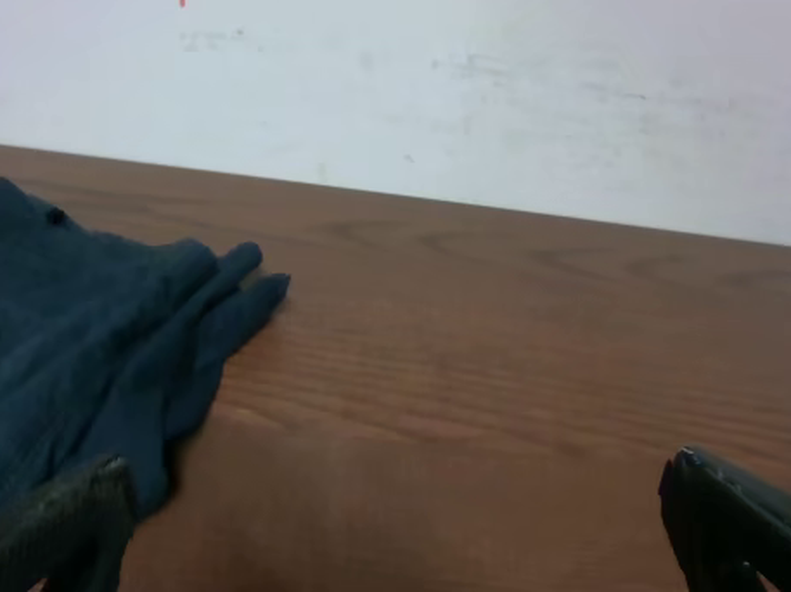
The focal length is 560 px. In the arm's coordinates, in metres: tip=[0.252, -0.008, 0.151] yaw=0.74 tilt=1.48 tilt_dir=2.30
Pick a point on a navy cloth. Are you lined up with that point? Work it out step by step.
Navy cloth: at (44, 333)
Spot straight below the gripper: below the image
Offset right in the image ~ -0.174 m
Offset up in the image ~ 0.178 m
Image right, in the arm's axes = (cos(yaw), sin(yaw)) = (cos(0.74), sin(0.74)) = (0.738, 0.674)
Image up, in the arm's axes = (-sin(yaw), cos(yaw)) = (-0.674, 0.738)
Move = offset right * image right + offset up * image up = -0.174 * (0.738, 0.674) + 0.178 * (-0.674, 0.738) = (-0.248, 0.014) m
Target = tip + move = (0.252, -0.008) + (-0.248, 0.014) = (0.004, 0.006) m
Distance to move = sqrt((-0.248)**2 + 0.014**2) = 0.248 m
Lined up (within 0.02 m)? 0.248 >= 0.02, so no
